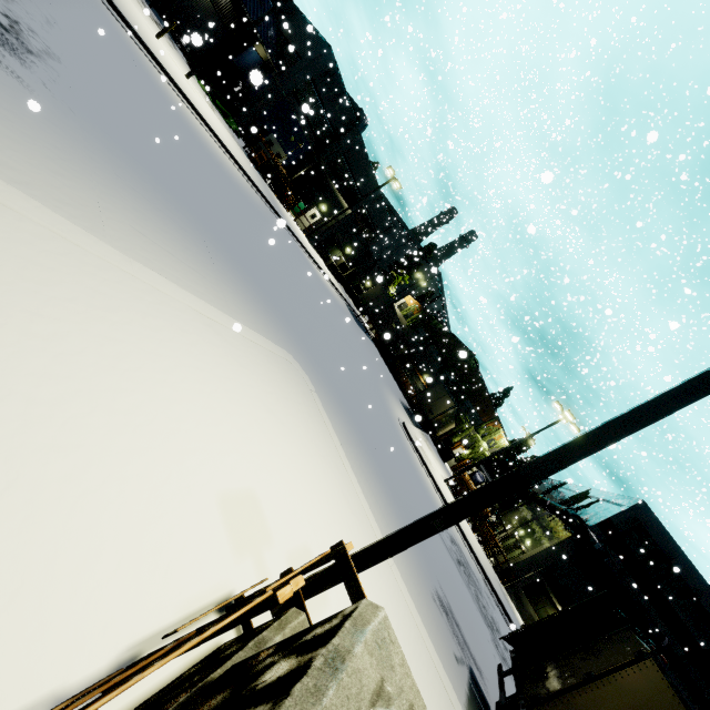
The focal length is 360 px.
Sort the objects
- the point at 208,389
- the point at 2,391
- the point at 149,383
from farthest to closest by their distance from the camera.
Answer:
1. the point at 208,389
2. the point at 149,383
3. the point at 2,391

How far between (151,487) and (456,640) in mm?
10205

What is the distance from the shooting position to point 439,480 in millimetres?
24141

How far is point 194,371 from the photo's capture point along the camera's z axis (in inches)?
189

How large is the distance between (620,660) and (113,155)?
13.7 metres

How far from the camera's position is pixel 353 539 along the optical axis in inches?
254

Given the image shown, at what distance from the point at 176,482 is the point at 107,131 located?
755 centimetres

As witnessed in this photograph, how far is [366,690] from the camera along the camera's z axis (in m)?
1.30

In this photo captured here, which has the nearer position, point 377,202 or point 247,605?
point 247,605

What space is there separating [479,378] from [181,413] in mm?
45629

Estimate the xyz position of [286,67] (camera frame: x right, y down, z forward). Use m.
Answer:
(-5.77, -24.37, 30.05)

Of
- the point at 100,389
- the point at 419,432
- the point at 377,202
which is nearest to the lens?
the point at 100,389

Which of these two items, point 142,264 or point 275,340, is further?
point 275,340

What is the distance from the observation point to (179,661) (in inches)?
102

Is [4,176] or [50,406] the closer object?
[50,406]

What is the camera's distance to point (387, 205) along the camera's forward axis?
75312 mm

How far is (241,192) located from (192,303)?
1384 centimetres

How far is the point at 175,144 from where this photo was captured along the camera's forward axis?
11266 millimetres

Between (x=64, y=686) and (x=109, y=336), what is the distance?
2843mm

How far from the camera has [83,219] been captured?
488cm

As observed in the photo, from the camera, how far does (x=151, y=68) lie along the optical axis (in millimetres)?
14227

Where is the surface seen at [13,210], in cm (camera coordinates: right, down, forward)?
(-334, -142, 348)

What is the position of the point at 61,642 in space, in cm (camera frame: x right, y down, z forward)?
(-170, 167, 206)
